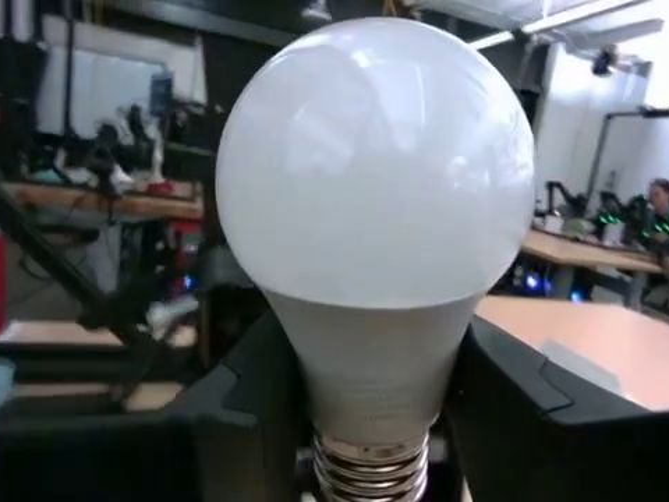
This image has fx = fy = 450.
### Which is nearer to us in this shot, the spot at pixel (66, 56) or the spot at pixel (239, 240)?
the spot at pixel (239, 240)

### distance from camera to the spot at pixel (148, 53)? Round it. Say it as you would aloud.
three hundred fifty-one centimetres

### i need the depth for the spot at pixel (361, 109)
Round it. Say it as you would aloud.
six centimetres

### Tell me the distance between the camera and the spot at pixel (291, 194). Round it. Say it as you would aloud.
seven centimetres

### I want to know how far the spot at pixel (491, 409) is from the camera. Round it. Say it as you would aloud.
seven centimetres

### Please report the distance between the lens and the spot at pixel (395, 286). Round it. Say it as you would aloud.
seven centimetres

